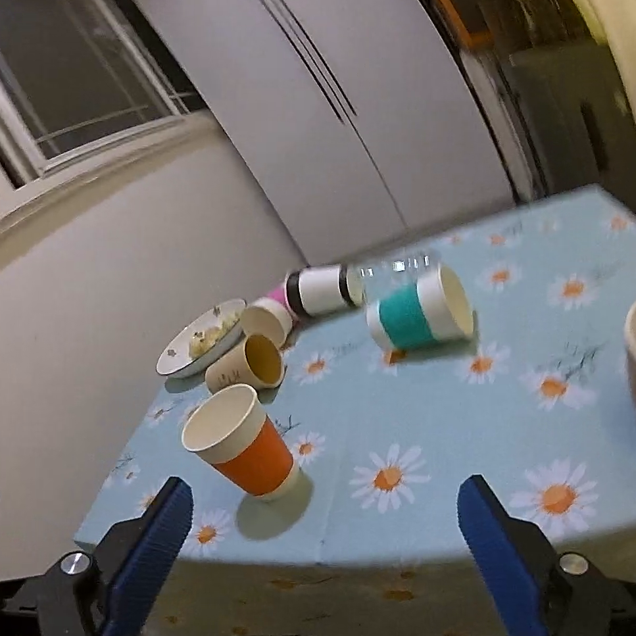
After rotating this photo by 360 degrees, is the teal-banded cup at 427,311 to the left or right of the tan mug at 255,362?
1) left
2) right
2
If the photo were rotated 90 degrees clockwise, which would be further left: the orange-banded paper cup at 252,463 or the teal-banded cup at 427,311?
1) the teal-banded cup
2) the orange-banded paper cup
2
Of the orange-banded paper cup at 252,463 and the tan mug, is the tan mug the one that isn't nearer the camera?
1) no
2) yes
2
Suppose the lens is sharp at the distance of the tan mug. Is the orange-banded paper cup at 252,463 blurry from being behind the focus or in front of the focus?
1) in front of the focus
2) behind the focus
1
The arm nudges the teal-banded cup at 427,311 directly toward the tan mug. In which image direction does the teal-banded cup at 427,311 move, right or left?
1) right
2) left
2
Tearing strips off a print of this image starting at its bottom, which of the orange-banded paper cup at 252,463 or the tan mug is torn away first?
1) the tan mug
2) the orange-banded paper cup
2
